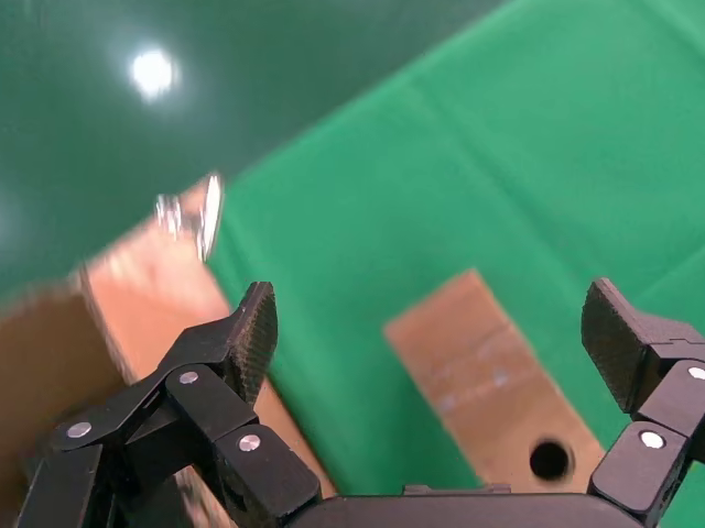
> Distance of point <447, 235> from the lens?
447 mm.
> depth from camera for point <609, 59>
About 456 mm from the camera.
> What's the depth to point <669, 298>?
Close to 404 mm.
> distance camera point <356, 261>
Around 455 mm.
